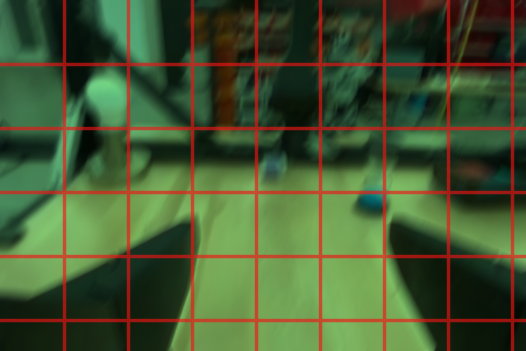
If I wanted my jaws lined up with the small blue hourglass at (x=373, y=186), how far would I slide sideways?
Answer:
14.2 cm to the right
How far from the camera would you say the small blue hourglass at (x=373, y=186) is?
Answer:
43.0 cm
